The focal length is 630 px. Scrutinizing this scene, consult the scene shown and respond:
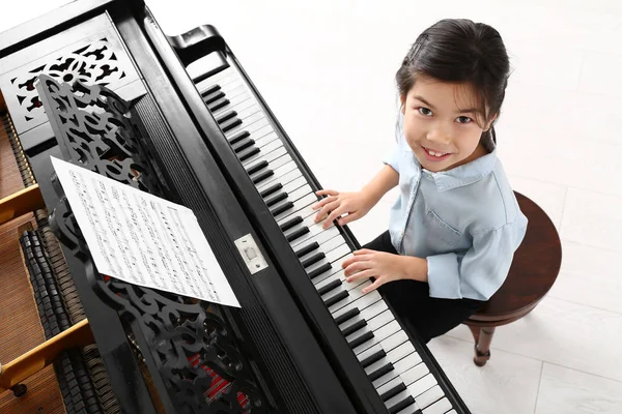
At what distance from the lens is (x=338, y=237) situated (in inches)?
66.9

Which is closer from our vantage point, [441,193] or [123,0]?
[441,193]

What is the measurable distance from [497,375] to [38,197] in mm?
1679

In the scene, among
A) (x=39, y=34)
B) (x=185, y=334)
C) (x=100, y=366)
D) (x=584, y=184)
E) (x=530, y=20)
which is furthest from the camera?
(x=530, y=20)

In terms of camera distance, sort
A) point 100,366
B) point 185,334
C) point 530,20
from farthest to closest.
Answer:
point 530,20 > point 100,366 > point 185,334

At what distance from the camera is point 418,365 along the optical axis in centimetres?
149

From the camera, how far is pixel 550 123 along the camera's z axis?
2.95 meters

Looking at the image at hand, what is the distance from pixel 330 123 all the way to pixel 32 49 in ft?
4.97

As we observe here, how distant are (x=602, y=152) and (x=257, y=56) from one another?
5.83 feet

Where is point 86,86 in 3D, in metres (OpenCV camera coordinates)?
(-0.58, -0.31, 1.61)

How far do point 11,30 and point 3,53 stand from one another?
0.10 meters

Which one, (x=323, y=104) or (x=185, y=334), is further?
(x=323, y=104)

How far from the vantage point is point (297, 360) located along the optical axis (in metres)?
1.34

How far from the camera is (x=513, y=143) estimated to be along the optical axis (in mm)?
2889

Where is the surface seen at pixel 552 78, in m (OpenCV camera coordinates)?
(1.20, -0.64, 3.11)

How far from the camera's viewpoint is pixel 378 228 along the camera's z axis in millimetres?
2699

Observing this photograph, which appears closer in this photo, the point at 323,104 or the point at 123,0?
the point at 123,0

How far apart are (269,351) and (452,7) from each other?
8.69 feet

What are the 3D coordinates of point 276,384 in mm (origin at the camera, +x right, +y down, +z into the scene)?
(-73, 376, 1325)

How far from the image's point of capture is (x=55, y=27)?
6.12 ft

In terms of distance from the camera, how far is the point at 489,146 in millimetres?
1526

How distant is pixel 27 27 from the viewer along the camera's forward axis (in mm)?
1870

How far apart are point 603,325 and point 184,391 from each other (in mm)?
1835
